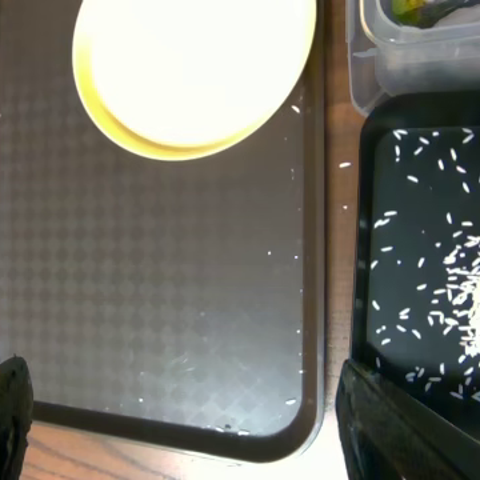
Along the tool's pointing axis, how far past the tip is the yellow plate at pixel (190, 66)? ~28 cm
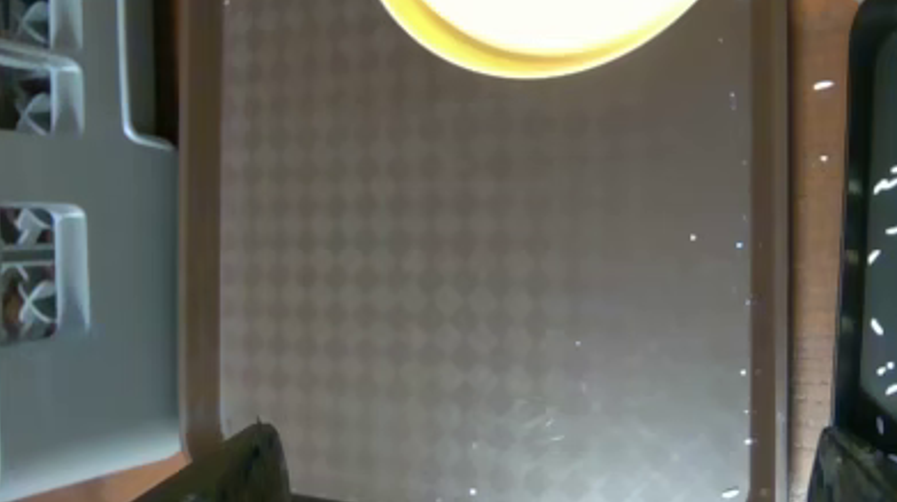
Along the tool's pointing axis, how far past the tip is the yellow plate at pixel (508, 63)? ~25 cm
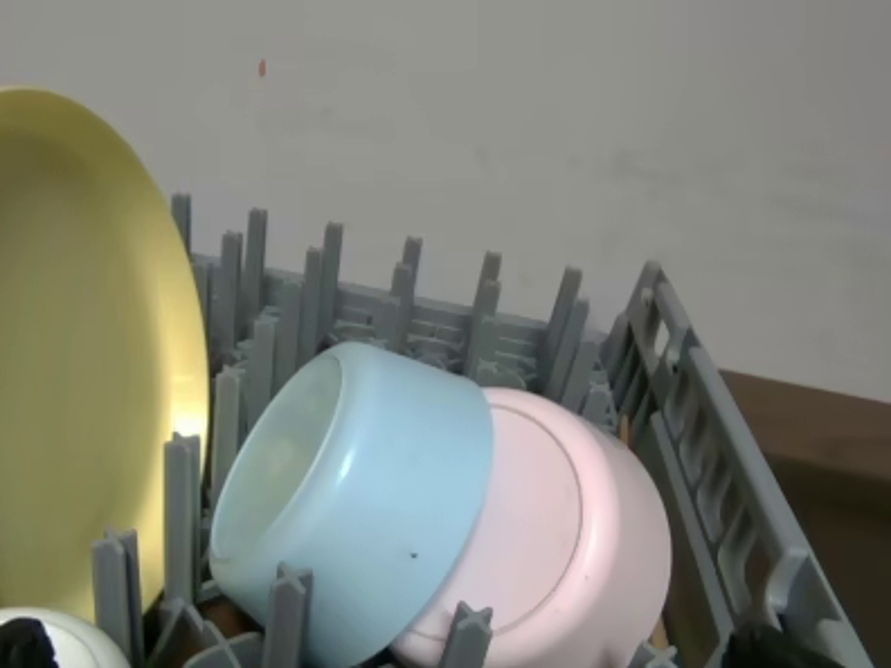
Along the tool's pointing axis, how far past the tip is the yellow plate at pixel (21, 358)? ~16 cm
